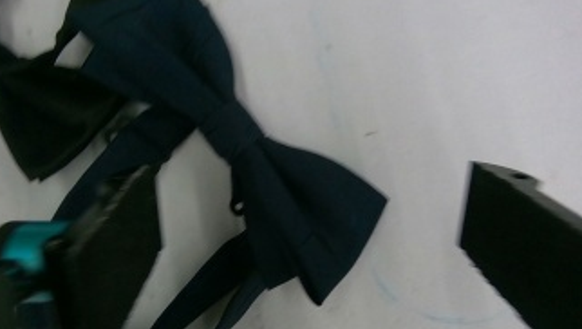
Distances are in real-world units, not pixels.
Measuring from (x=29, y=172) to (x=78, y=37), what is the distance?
0.056 meters

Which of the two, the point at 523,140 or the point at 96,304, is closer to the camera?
the point at 96,304

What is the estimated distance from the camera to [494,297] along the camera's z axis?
149 millimetres

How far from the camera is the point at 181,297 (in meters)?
0.127

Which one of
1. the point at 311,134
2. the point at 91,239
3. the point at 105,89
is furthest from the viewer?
the point at 311,134

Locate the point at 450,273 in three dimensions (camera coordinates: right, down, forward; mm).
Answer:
(59, 41, 148)

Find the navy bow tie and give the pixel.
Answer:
(248, 150)

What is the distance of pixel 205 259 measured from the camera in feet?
0.451

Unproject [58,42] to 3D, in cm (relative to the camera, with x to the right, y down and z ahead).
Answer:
(-7.9, -4.2, 12.9)

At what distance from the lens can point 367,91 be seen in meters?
0.156

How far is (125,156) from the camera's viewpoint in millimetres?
129

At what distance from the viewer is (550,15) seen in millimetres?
173

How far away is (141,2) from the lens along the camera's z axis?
0.429 feet

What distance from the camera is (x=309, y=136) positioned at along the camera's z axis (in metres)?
0.150

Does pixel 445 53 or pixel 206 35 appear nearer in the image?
pixel 206 35

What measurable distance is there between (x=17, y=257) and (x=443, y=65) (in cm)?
15.7

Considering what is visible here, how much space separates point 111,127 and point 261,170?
5.9 cm

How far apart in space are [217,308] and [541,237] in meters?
0.100
